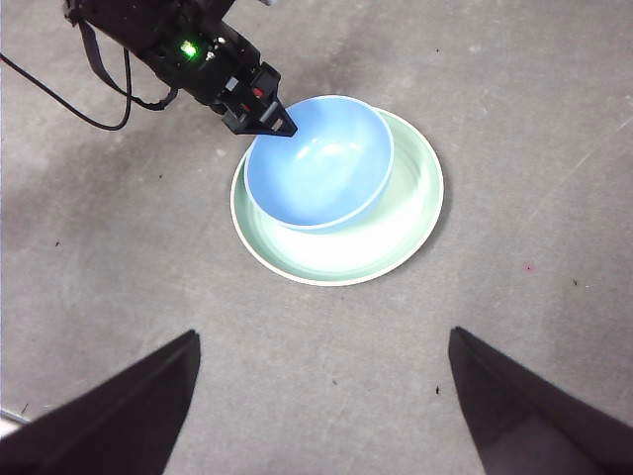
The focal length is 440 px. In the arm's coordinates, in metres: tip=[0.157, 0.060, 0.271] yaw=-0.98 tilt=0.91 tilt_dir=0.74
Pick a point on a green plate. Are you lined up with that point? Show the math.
Green plate: pixel (359, 252)
Going straight down, the gripper lands at: (380, 441)
Error right in the picture ≈ -0.010 m
Error up in the picture ≈ 0.156 m
Picture right, in the arm's axes = (cos(yaw), sin(yaw)) = (cos(-0.98), sin(-0.98)) = (0.557, -0.830)
Picture up, in the arm's axes = (-sin(yaw), cos(yaw)) = (0.830, 0.557)
Move = error right · picture right + error up · picture up = -0.010 · (0.557, -0.830) + 0.156 · (0.830, 0.557) = (0.124, 0.095) m
Goal = tip + move = (0.157, 0.060) + (0.124, 0.095) = (0.281, 0.155) m
Length of the move = √(0.124² + 0.095²) = 0.156 m
Lined up (within 0.02 m)? 0.156 ≥ 0.02, so no
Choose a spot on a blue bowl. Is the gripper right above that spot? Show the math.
Blue bowl: pixel (317, 178)
Going straight down, the gripper lands at: (380, 441)
Error right in the picture ≈ -0.049 m
Error up in the picture ≈ 0.238 m
Picture right, in the arm's axes = (cos(yaw), sin(yaw)) = (cos(-0.98), sin(-0.98)) = (0.557, -0.830)
Picture up, in the arm's axes = (-sin(yaw), cos(yaw)) = (0.830, 0.557)
Move = error right · picture right + error up · picture up = -0.049 · (0.557, -0.830) + 0.238 · (0.830, 0.557) = (0.170, 0.173) m
Goal = tip + move = (0.157, 0.060) + (0.170, 0.173) = (0.327, 0.233) m
Length of the move = √(0.170² + 0.173²) = 0.243 m
Lined up (within 0.02 m)? 0.243 ≥ 0.02, so no
